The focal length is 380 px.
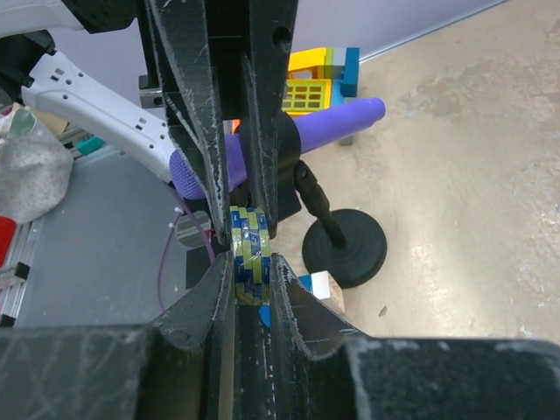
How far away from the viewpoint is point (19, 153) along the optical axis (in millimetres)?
724

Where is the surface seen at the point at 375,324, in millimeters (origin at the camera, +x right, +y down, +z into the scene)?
(110, 132, 443)

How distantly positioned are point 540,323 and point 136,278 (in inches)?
21.28

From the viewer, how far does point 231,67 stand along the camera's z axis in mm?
176

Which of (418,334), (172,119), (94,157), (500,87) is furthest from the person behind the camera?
(94,157)

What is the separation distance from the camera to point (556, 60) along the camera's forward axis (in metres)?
0.53

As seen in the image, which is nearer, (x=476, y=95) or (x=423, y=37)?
(x=476, y=95)

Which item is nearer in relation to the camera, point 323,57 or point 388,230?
point 388,230

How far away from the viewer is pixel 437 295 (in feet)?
1.42

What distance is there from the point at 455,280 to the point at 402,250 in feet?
0.22

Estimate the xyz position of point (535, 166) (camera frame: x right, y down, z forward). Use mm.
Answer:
(303, -51, 467)

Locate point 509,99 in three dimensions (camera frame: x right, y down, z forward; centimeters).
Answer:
(30.7, -14.9, 52.7)

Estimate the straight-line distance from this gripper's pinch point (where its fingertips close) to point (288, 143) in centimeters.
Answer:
17.8

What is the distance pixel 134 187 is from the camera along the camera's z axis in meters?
0.73

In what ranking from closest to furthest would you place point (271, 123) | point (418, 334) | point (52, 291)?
1. point (271, 123)
2. point (418, 334)
3. point (52, 291)

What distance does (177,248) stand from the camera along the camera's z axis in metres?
0.61

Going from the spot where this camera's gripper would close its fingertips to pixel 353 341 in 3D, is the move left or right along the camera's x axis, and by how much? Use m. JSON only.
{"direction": "right", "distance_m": 0.018}

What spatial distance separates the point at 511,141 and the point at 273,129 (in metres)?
0.45

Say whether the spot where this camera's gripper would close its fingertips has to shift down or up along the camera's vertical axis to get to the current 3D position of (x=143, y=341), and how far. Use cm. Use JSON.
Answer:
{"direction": "up", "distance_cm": 1.7}

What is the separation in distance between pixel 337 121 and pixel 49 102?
326mm

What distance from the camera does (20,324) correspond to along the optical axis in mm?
664

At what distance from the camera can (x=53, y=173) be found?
789 mm

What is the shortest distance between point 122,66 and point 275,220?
64.9cm

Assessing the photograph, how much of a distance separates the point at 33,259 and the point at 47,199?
5.17 inches

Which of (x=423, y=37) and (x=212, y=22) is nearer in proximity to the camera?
(x=212, y=22)

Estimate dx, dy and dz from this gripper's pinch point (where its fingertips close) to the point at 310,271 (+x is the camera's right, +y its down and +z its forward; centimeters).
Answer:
(4.9, 5.2, 35.0)

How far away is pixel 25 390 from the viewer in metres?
0.03
